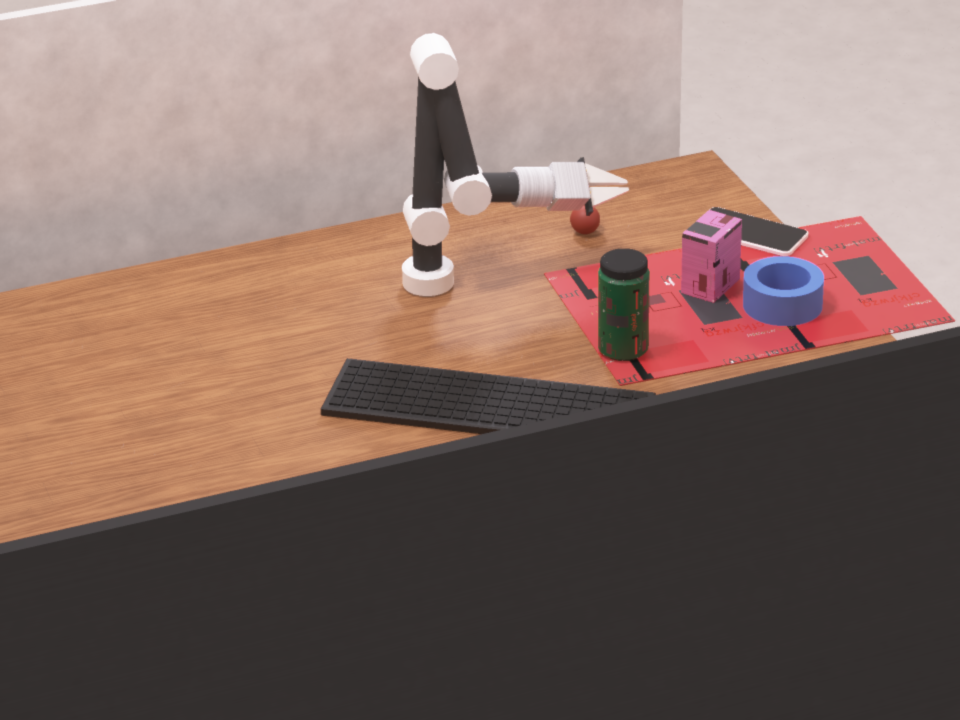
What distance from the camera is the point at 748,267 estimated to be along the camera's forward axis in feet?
13.16

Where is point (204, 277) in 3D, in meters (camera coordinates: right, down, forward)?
(-0.402, -0.120, 4.115)

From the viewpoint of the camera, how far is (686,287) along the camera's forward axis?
13.242 feet

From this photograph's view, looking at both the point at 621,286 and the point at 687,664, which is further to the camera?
the point at 621,286

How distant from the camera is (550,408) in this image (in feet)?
12.37

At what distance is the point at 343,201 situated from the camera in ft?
14.43

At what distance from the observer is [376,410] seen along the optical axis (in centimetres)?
378.1

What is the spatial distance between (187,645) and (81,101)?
117.6cm

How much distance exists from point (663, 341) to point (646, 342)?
1.97 inches

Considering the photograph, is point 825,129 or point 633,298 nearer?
point 633,298

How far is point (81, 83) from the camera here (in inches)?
162.78

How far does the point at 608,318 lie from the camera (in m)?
3.86

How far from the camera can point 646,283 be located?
12.603 feet

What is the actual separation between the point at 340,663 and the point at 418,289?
0.85 metres

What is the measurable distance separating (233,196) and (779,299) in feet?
2.95

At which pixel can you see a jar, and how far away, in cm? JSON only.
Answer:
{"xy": [623, 304], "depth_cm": 384.0}

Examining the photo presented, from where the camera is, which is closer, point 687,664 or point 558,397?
point 687,664

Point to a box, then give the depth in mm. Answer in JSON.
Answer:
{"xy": [711, 256], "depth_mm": 3984}

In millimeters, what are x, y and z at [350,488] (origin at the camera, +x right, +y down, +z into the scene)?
(-148, 147, 3217)
